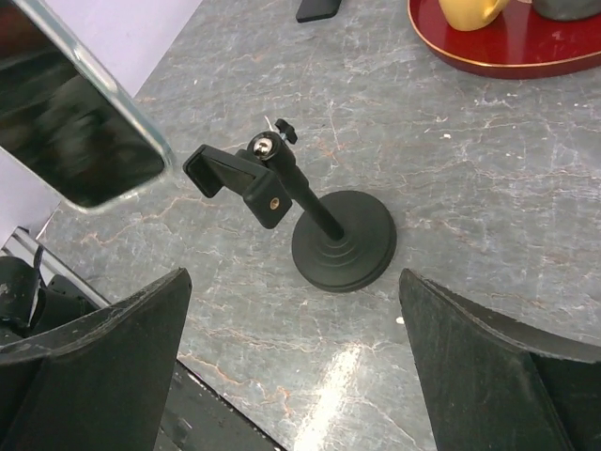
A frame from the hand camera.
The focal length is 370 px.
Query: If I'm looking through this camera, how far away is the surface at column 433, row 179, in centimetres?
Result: Close to 37.9 cm.
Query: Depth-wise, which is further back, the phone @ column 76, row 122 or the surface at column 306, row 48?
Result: It would be the surface at column 306, row 48.
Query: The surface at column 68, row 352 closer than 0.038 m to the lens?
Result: no
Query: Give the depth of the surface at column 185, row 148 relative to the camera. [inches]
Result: Maybe 22.7 in.
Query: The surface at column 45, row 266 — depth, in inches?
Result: Somewhere near 23.6 in.
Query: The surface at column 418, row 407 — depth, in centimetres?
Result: The depth is 30.0 cm.
